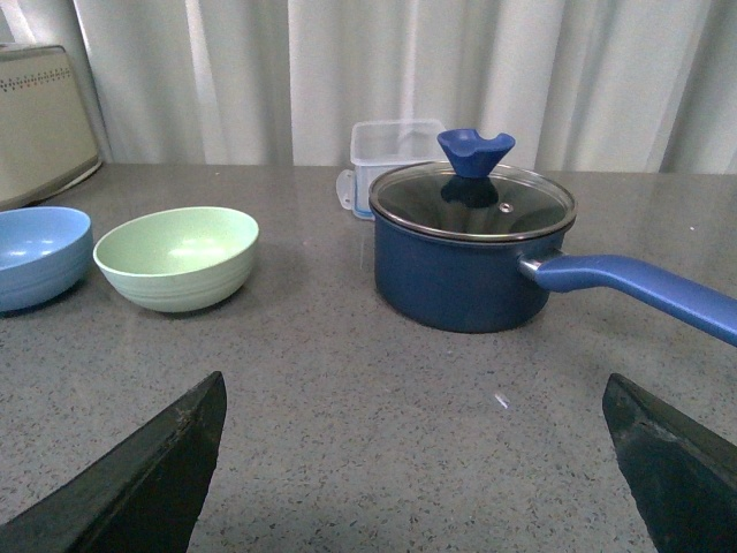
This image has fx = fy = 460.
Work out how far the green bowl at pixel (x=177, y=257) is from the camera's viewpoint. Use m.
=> 0.432 m
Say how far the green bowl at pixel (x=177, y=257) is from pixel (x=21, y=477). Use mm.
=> 223 mm
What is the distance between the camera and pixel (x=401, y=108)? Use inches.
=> 27.4 in
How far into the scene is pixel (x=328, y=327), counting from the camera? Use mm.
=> 367 mm
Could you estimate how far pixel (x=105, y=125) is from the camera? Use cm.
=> 72.9 cm
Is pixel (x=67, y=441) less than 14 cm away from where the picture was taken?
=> No
